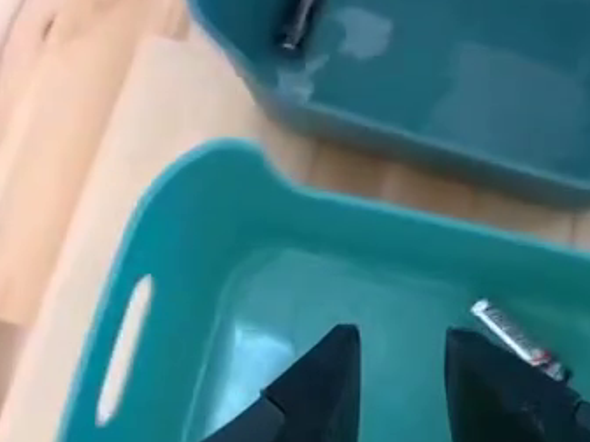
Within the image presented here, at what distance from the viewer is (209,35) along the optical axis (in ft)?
0.67

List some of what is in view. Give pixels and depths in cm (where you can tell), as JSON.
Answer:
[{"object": "dark battery", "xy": [301, 2], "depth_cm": 28.5}, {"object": "silvery battery", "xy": [518, 339]}]

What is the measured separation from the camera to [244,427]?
0.218ft

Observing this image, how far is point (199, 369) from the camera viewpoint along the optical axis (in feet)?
0.79

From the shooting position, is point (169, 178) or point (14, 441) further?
point (14, 441)

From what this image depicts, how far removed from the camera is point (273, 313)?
9.80 inches

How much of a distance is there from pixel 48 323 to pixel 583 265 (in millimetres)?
225

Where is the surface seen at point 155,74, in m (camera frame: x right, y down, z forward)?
(-0.067, -0.071, 0.293)

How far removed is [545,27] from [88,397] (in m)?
0.27

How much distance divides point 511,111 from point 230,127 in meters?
0.14

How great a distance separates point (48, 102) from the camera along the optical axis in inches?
11.44

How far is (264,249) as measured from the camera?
0.25 meters

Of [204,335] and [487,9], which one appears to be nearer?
[204,335]

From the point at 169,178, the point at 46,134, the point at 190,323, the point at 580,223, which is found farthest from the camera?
the point at 46,134

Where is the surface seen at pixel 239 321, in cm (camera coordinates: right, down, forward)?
(-2.3, 4.4, 24.8)

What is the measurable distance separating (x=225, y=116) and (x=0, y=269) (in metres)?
0.12

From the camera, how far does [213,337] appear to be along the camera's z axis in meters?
0.25

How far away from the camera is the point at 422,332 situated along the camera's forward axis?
24.3 centimetres
